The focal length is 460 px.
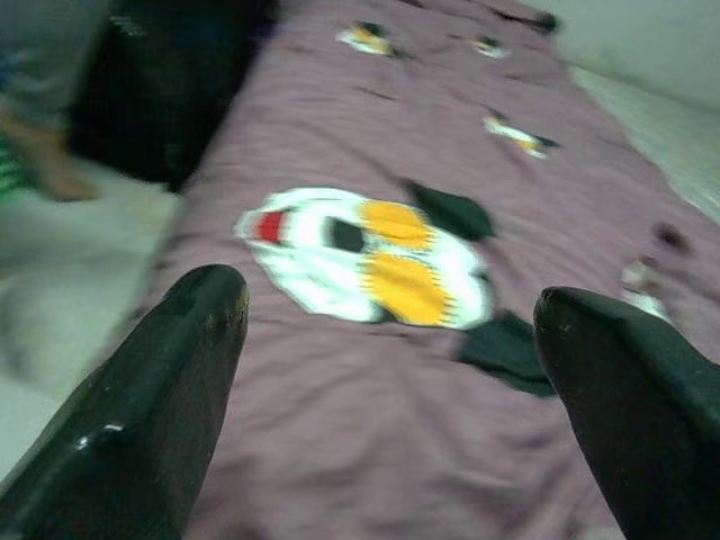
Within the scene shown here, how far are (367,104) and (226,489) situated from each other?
50.1 centimetres

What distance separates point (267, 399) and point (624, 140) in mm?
827

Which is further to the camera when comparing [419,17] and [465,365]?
[419,17]

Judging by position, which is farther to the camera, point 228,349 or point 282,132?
point 282,132

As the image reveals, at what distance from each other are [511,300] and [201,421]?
30.8 cm

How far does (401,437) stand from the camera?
0.21 meters

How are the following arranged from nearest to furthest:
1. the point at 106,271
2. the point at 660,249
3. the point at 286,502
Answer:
the point at 286,502 < the point at 660,249 < the point at 106,271

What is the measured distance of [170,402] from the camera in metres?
0.06

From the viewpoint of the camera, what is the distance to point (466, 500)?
200 mm

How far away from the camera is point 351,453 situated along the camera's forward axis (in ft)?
0.67

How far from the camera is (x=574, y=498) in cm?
21.1

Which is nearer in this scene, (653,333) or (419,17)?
(653,333)

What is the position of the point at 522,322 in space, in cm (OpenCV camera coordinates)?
(11.5, 3.7, 33.2)

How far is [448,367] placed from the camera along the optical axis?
0.27 meters

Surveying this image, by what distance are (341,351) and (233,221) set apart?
150 mm

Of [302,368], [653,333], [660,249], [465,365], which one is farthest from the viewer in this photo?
[660,249]

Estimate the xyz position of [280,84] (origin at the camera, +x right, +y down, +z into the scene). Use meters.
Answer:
(-0.104, -0.233, 0.575)

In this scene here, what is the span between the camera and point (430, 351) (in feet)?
0.91

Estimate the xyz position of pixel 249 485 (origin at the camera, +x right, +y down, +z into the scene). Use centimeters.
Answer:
(-4.7, 8.9, 18.9)

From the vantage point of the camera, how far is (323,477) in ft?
0.64

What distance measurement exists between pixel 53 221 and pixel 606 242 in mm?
929

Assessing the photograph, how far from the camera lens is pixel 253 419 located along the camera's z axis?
21.1 cm

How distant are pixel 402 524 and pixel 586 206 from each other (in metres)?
0.46
